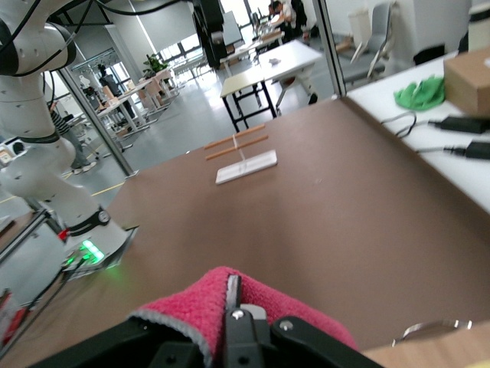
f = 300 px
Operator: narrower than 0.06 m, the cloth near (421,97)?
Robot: No
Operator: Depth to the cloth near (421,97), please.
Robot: ~101.6 cm
